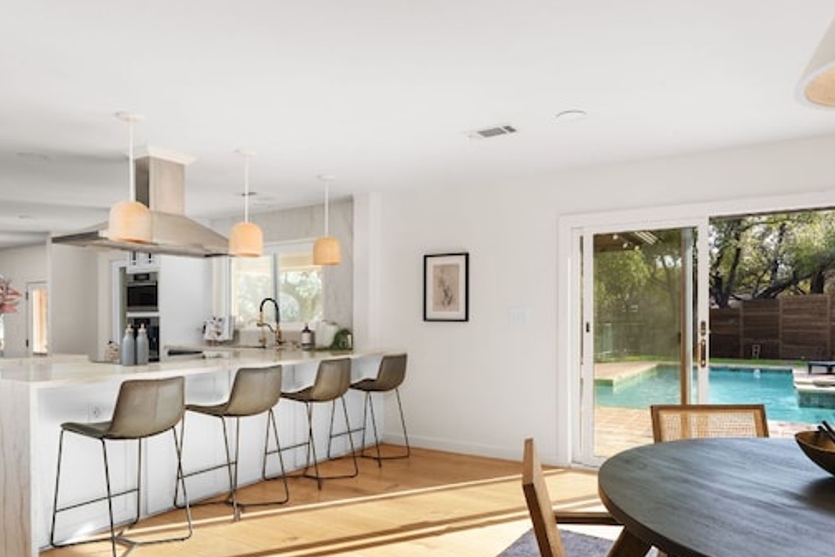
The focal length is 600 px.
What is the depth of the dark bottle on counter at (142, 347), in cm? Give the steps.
Edges: (142, 325), (142, 365)
Real size ≈ 25.5 cm
Apparent size = 365 - 325 = 40 px
Depth = focal length · real size / apparent size = 600 · 25.5 / 40 = 382.5 cm
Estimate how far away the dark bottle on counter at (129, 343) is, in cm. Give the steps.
Edges: (128, 325), (128, 366)
Real size ≈ 25.3 cm
Apparent size = 366 - 325 = 41 px
Depth = focal length · real size / apparent size = 600 · 25.3 / 41 = 370.2 cm
